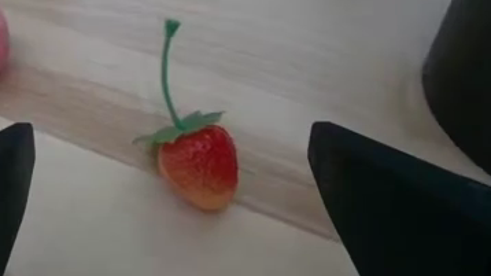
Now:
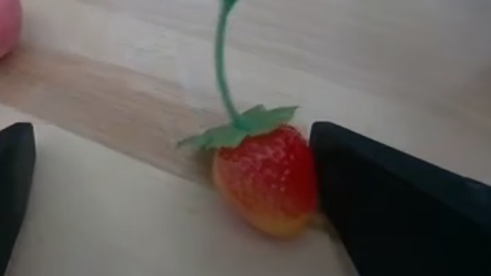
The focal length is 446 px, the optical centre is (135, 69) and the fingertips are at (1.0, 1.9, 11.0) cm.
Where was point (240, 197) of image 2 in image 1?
[178, 180]
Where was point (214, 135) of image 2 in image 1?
[161, 134]
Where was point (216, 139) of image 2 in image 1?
[161, 137]
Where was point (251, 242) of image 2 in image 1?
[188, 215]
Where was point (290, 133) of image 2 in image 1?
[216, 131]
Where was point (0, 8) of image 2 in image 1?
out of view
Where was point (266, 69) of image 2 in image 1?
[210, 81]
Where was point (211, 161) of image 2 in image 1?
[157, 154]
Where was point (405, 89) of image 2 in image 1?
[318, 96]
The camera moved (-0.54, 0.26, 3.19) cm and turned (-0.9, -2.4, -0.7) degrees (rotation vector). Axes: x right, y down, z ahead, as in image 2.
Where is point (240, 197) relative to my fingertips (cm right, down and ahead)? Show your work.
Same point in image 1: (178, 180)
Lens distortion: small
With the camera's turn undone = (178, 180) rotated by (0.9, 2.4, 0.7) degrees = (195, 174)
Disparity in x = 195 − 240 = -45 px
Pixels from centre = 195 − 135 = 60 px
Depth = (focal length × move right − pixels from centre × move ahead) / disparity = (446 × (-0.54) − 60 × 3.19) / (-45) = (-240.84 − 191.4) / (-45) = -432.24 / (-45) = 9.6 cm
Right of the camera = (x − centre x) × depth / focal length = (240 − 135) × 9.6 / 446 = 2.3 cm
Down from the camera = (y − centre y) × depth / focal length = (197 − 69) × 9.6 / 446 = 2.8 cm
From the fingertips = (right, down, depth) − fingertips = (2.3, 2.8, 9.6) − (1.0, 1.9, 11.0) = (1.3, 0.9, -1.4) cm
Would closing now pinch that exact spot? yes
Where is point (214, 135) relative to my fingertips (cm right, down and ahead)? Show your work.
Same point in image 1: (161, 134)
Lens distortion: small
With the camera's turn undone = (161, 134) rotated by (0.9, 2.4, 0.7) degrees = (179, 127)
Disparity in x = 179 − 214 = -35 px
Pixels from centre = 179 − 135 = 44 px
Depth = (focal length × move right − pixels from centre × move ahead) / disparity = (446 × (-0.54) − 44 × 3.19) / (-35) = (-240.84 − 140.36) / (-35) = -381.2 / (-35) = 10.9 cm
Right of the camera = (x − centre x) × depth / focal length = (214 − 135) × 10.9 / 446 = 1.9 cm
Down from the camera = (y − centre y) × depth / focal length = (135 − 69) × 10.9 / 446 = 1.6 cm
From the fingertips = (right, down, depth) − fingertips = (1.9, 1.6, 10.9) − (1.0, 1.9, 11.0) = (0.9, -0.3, -0.1) cm
Would closing now pinch that exact spot? yes
